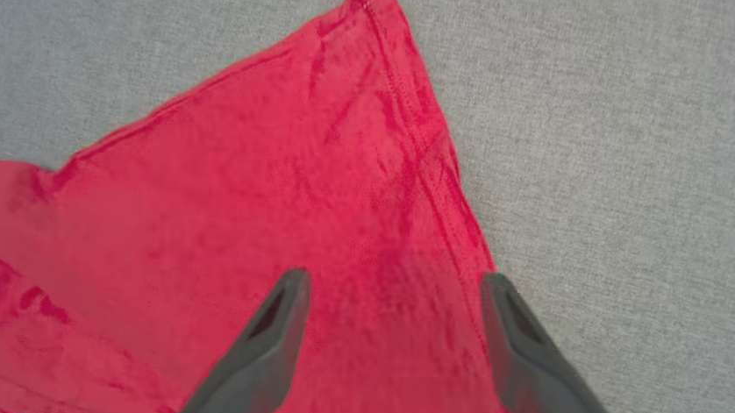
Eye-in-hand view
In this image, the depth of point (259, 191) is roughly 0.214m.
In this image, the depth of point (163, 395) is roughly 0.216m.
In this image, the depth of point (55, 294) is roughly 0.213m.
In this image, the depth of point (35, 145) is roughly 0.241m.
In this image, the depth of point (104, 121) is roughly 0.234m.
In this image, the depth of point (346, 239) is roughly 0.199m.
